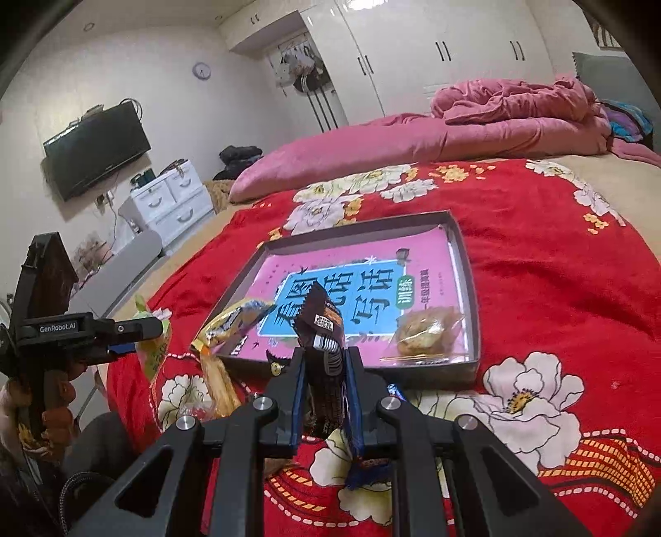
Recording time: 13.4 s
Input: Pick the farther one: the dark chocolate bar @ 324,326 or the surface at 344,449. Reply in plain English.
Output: The surface at 344,449 lies farther out.
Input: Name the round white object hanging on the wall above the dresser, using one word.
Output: Clock
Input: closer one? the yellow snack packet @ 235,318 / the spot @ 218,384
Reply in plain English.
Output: The spot @ 218,384 is closest.
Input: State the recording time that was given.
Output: The recording time given is 13.4 s.
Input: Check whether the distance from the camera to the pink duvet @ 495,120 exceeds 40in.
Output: no
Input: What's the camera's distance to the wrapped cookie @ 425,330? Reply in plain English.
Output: The depth is 6.8in.
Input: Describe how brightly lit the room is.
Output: The room is brightly and fairly evenly lit.
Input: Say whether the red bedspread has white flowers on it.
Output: Yes, it does.
